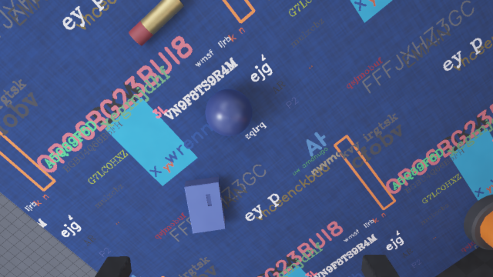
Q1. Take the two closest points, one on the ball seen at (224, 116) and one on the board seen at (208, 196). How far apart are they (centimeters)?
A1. 7.0

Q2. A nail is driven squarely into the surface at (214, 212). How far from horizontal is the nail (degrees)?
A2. 90

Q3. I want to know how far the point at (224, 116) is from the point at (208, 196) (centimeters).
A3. 13.1

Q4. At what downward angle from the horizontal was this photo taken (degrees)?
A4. 72

